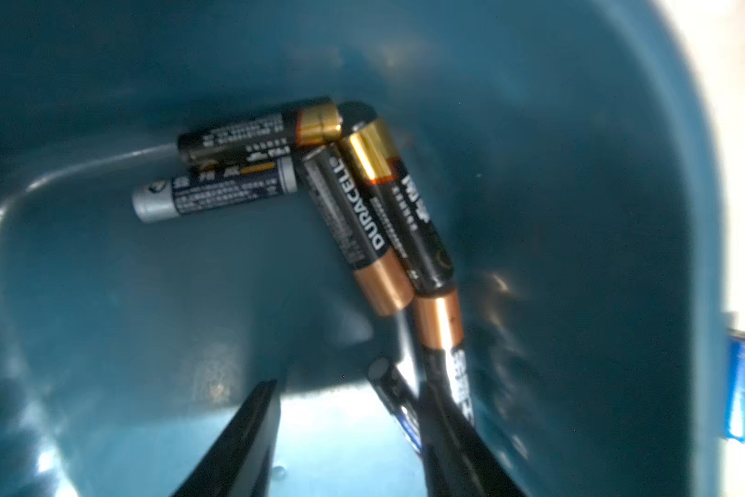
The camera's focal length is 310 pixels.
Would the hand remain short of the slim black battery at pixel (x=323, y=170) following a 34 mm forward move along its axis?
no
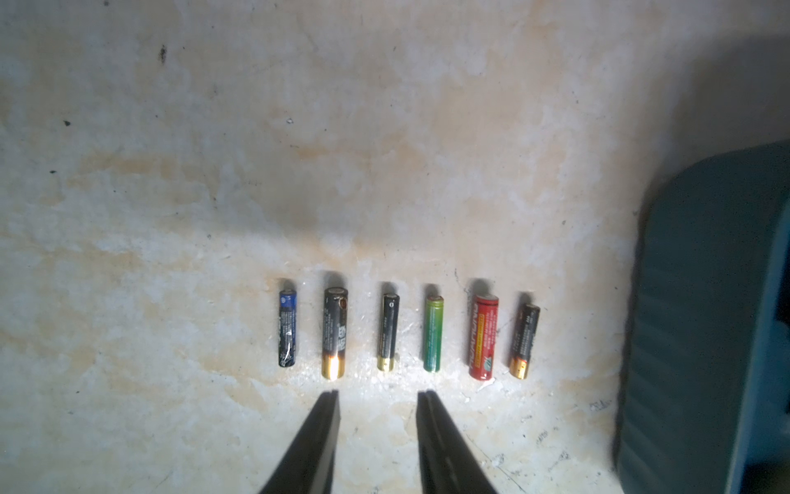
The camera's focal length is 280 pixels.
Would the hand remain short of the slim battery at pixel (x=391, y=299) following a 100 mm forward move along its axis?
no
